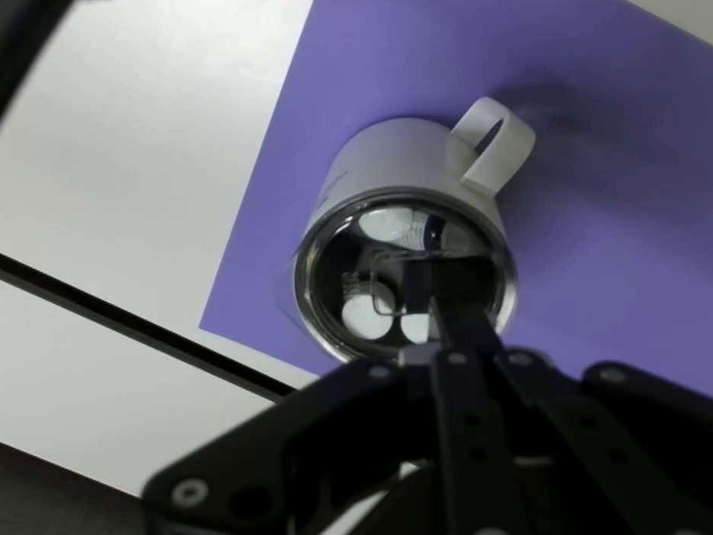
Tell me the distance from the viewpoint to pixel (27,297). 14.1 inches.
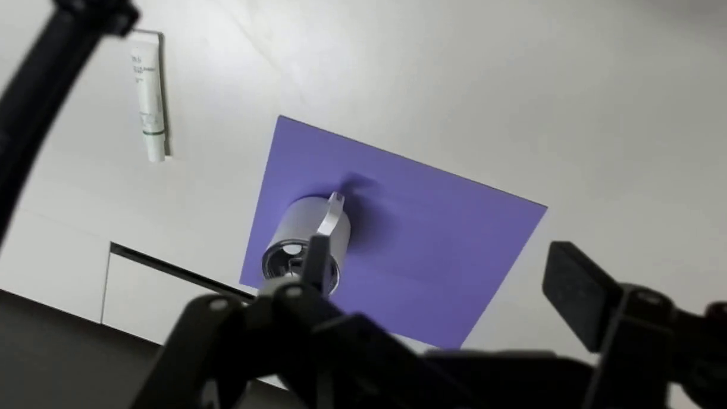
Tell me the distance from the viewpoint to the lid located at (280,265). 18.5 inches.
